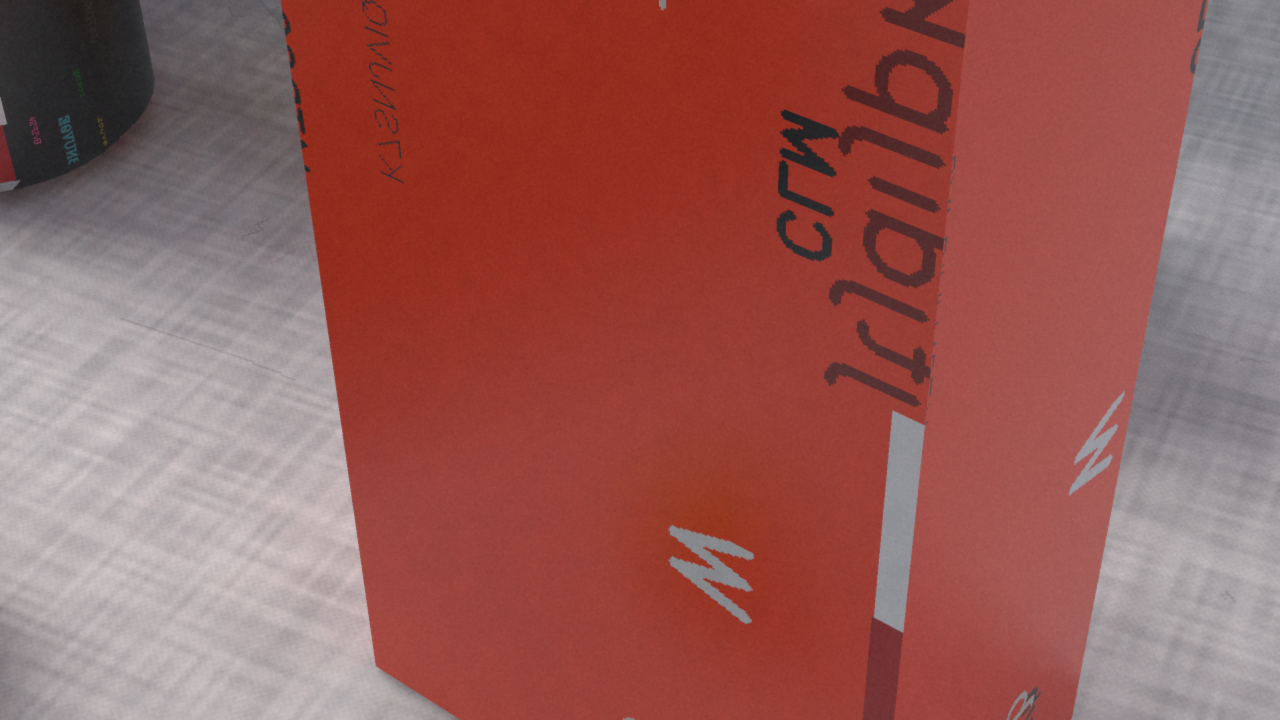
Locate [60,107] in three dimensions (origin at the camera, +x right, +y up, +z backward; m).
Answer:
(-0.132, 0.057, -0.449)

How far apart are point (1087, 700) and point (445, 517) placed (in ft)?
0.382

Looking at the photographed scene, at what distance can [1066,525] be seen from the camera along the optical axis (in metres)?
0.285

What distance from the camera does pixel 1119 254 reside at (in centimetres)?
25.7

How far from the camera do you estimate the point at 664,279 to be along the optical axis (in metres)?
0.241

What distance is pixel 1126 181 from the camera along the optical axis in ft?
0.813

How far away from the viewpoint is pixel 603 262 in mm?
246

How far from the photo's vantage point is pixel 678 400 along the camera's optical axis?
251 millimetres

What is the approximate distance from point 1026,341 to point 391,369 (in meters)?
0.097

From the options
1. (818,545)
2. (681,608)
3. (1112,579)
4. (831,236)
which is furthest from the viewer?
(1112,579)

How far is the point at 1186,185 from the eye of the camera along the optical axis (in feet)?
1.496

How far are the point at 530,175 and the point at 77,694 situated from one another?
0.488ft

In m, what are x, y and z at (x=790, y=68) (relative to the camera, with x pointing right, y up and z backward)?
(0.016, 0.031, -0.210)

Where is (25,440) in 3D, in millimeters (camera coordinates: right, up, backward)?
(-122, -16, -392)

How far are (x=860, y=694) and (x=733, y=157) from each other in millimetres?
78

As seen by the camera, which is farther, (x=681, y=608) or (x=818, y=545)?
(x=681, y=608)

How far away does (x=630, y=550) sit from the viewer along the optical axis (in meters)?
0.275

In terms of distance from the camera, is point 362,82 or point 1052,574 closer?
point 362,82

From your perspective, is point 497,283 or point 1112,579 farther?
point 1112,579

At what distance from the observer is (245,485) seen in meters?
0.380

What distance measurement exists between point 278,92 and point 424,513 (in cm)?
21.6

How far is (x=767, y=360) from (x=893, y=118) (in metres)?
0.042

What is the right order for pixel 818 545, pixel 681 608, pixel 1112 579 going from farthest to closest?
1. pixel 1112 579
2. pixel 681 608
3. pixel 818 545
